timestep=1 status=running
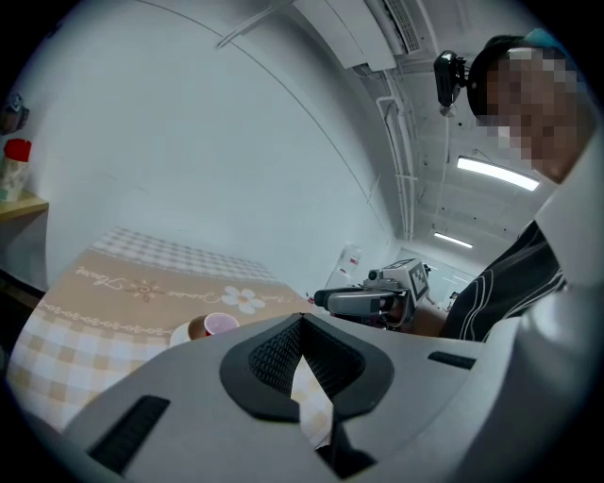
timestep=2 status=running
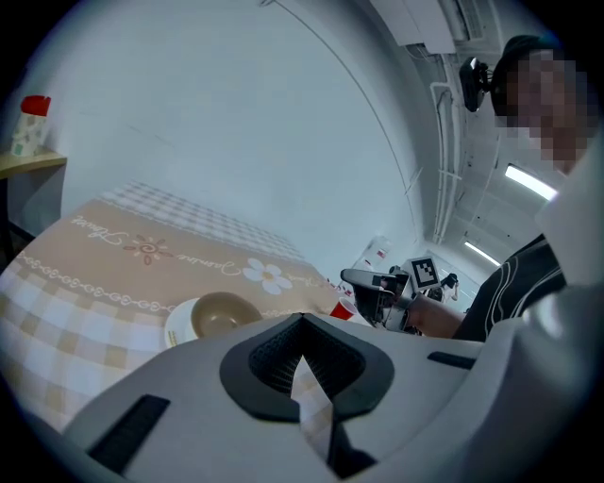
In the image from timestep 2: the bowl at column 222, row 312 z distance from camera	21.9 cm.
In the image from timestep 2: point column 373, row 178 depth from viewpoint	131.2 cm.
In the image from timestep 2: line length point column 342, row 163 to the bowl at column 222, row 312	124.5 cm.
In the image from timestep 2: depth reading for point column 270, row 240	81.4 cm.
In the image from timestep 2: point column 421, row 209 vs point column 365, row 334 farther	Point column 421, row 209.
